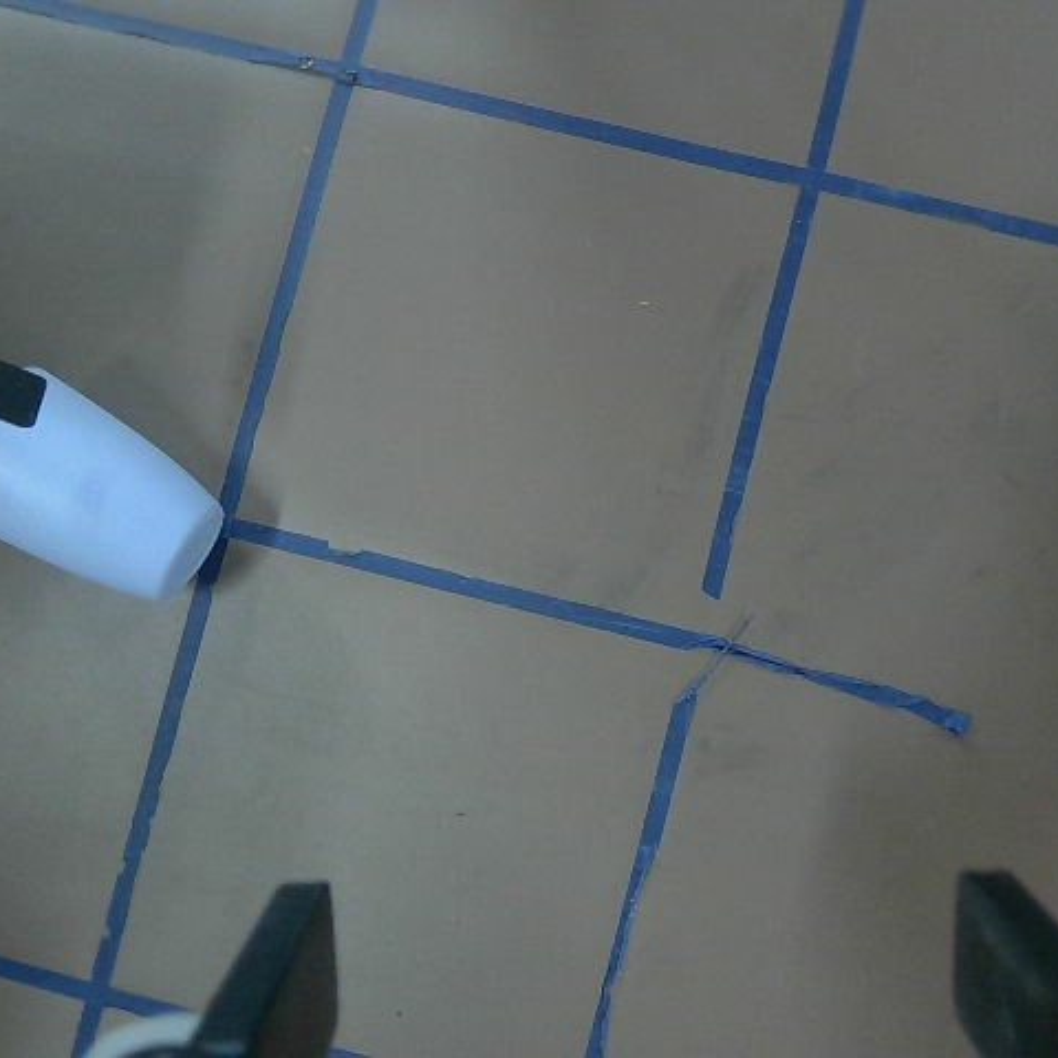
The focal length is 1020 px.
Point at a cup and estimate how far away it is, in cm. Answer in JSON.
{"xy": [76, 490], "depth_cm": 44.9}
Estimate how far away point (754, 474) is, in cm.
50.6
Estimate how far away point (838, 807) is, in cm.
49.6
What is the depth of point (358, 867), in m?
0.503
